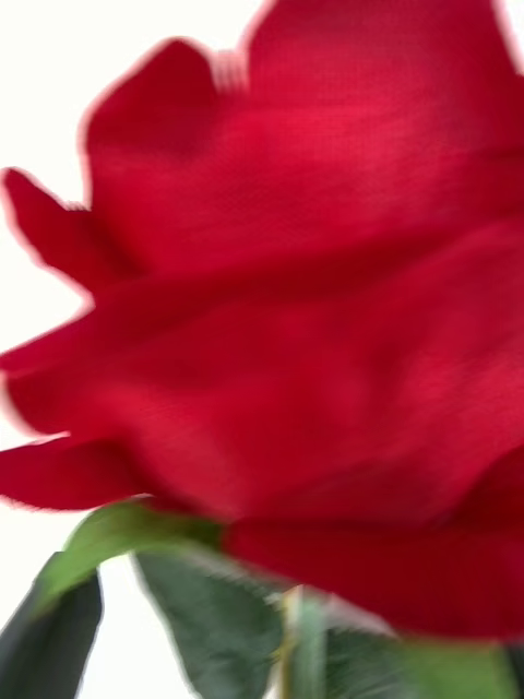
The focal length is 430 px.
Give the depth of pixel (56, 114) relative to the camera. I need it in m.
Roughly 0.102 m
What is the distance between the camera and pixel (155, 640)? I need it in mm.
Roughly 120 mm
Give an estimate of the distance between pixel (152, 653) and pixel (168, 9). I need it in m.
Roughly 0.166 m
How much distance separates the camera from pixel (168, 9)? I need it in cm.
Roughly 9.6 cm
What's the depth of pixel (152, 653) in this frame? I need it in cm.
Roughly 12.1 cm
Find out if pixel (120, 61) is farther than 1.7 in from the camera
Yes
